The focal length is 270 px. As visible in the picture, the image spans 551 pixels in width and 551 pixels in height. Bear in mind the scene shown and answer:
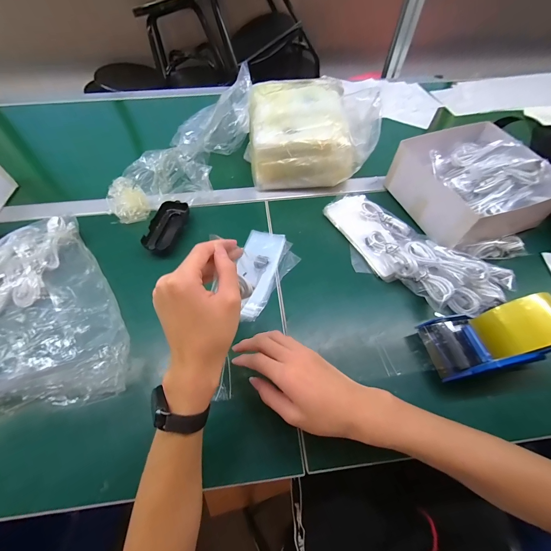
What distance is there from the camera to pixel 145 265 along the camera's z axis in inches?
17.96

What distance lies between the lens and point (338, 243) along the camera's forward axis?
485 mm

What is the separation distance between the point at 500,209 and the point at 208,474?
587 mm

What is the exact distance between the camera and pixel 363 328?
0.404 m

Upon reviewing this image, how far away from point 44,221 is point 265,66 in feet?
4.790

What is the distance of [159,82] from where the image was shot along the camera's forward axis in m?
1.264

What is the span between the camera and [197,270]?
0.244 m

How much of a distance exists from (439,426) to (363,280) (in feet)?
0.735

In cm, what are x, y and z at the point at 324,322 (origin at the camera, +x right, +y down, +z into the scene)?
(7.3, 7.0, 40.9)

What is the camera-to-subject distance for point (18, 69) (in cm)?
161.5

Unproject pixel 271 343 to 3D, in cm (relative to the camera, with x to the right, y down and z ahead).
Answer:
(-0.5, 7.8, 31.2)

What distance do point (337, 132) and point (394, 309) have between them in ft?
1.013

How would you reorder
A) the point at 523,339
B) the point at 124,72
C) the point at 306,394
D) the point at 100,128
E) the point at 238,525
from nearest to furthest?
the point at 306,394 → the point at 523,339 → the point at 238,525 → the point at 124,72 → the point at 100,128

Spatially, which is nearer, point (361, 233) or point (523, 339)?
point (523, 339)

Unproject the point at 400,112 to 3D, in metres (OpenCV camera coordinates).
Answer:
(0.336, -0.438, 0.731)

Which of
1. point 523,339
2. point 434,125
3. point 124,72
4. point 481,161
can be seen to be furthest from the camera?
point 124,72

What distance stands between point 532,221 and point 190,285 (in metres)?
0.594

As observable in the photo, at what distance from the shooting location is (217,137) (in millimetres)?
619

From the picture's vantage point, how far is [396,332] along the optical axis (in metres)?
0.400

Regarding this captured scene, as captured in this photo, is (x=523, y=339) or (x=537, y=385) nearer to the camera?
(x=523, y=339)

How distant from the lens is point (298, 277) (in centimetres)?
44.5

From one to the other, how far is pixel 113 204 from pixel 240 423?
17.19 inches

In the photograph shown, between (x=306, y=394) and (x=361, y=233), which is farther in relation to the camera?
(x=361, y=233)
